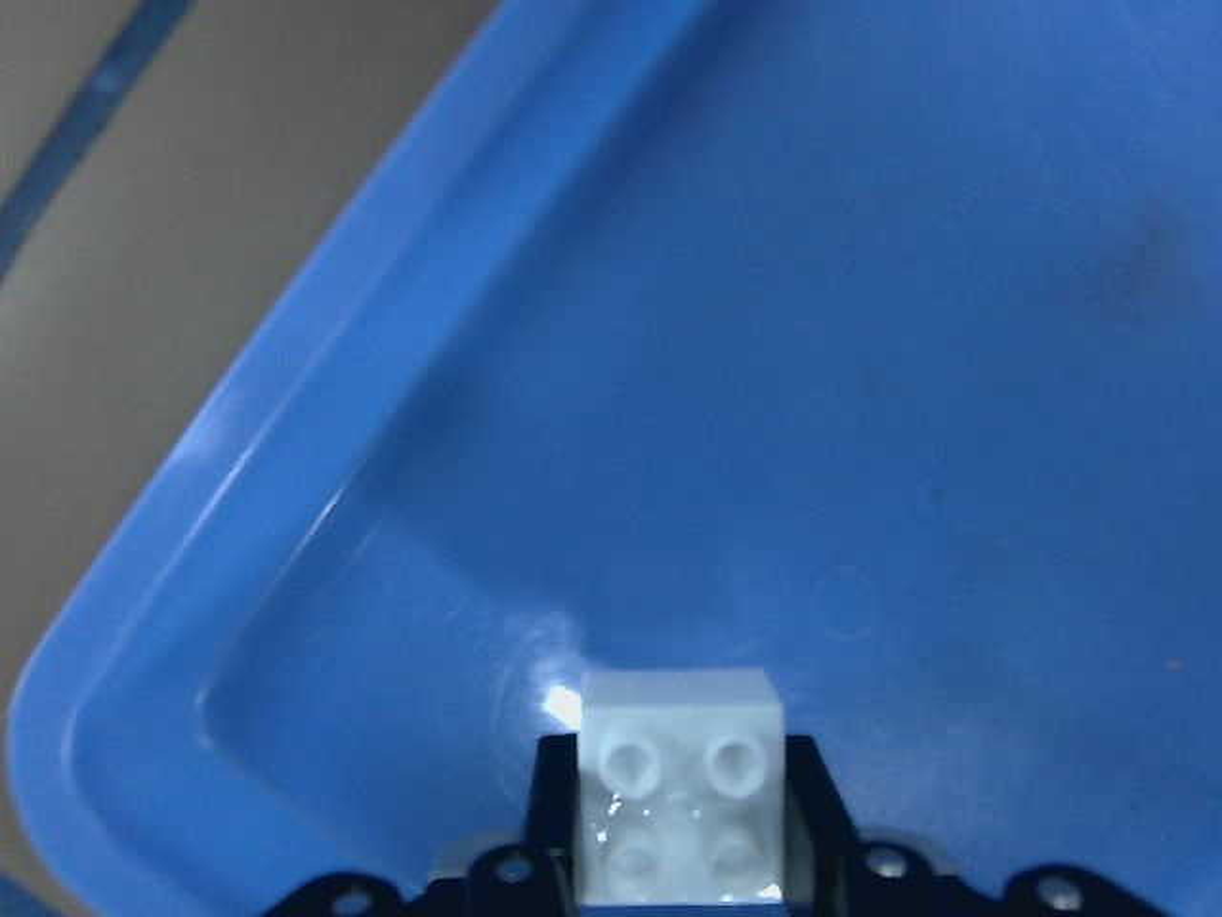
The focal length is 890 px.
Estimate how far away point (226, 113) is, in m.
0.201
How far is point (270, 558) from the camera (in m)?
0.195
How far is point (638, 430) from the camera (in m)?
0.200
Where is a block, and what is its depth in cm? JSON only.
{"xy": [682, 810], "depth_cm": 12.9}
